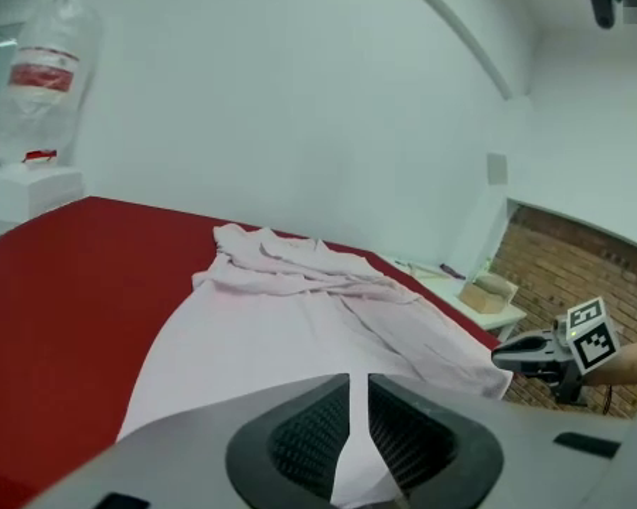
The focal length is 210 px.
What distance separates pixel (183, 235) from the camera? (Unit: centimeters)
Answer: Approx. 51.2 cm
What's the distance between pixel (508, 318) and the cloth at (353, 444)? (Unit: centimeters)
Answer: Approx. 93.7 cm
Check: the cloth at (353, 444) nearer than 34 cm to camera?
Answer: Yes
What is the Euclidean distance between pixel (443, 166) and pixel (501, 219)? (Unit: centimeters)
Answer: Approx. 64.7 cm
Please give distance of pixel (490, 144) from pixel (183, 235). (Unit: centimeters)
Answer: Approx. 173.4 cm
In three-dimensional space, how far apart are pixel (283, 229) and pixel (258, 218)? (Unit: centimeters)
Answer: Approx. 11.0 cm
